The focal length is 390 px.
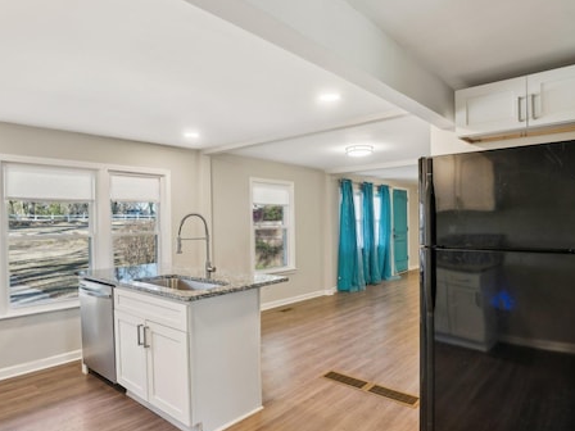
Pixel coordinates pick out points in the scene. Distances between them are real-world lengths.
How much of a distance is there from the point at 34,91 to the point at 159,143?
186cm

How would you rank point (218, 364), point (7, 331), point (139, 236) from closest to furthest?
point (218, 364)
point (7, 331)
point (139, 236)

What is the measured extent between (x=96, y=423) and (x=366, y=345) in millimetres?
2785

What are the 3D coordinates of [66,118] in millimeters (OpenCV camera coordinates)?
(-1966, -860, 3245)

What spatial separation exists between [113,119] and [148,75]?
1195 millimetres

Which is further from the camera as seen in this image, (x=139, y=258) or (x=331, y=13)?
(x=139, y=258)

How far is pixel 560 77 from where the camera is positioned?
7.44 ft

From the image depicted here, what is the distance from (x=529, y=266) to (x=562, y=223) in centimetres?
24

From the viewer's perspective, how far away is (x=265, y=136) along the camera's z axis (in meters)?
4.21

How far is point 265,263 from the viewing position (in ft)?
20.1

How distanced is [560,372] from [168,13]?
2.44 metres

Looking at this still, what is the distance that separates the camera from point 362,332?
4.75m

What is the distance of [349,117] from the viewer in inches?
140

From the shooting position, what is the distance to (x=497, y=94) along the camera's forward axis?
8.03 feet

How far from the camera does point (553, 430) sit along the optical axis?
6.48ft

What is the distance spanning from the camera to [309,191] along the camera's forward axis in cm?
681

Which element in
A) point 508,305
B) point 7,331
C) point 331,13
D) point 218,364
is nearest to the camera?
point 331,13

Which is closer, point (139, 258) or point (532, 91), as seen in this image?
point (532, 91)

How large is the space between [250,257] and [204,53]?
395 cm

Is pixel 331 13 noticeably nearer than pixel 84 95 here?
Yes

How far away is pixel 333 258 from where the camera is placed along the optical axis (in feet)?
23.4

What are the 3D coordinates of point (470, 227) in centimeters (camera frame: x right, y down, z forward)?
(94, 7, 216)

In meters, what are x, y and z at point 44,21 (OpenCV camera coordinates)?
(-1.13, -0.90, 1.69)
